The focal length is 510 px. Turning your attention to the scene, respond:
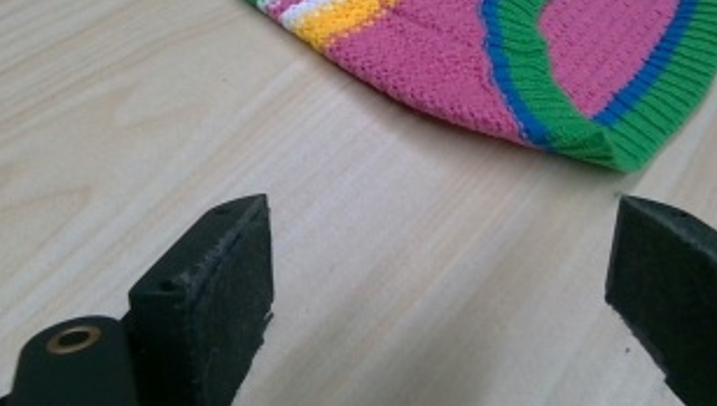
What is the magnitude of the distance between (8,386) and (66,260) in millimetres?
32

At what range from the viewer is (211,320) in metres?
0.07

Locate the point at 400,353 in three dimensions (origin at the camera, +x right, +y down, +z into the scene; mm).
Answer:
(11, 39, 130)

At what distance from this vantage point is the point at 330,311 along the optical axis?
0.14 m

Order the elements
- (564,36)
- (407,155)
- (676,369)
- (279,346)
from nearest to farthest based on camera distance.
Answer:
(676,369), (279,346), (407,155), (564,36)

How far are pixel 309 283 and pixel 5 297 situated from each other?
75 mm

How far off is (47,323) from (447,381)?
0.10 m

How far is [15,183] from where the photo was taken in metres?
0.15

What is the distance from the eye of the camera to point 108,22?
17.9 cm

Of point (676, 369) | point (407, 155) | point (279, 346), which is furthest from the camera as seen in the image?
point (407, 155)

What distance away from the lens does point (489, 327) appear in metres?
0.13

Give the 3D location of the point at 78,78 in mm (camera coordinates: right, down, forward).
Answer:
(-89, -40, 167)

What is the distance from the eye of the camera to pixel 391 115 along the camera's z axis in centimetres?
16.7

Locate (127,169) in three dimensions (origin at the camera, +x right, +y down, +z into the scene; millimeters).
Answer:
(-67, -10, 152)

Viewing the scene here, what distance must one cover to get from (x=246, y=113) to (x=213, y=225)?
8.5 centimetres

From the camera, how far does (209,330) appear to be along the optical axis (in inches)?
2.84

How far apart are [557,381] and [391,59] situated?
4.29 inches

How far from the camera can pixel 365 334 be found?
133 mm

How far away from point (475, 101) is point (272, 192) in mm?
67

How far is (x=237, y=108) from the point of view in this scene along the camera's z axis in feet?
0.54

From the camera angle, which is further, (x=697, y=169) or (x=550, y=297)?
(x=697, y=169)

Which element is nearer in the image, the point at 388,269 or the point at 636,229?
the point at 636,229
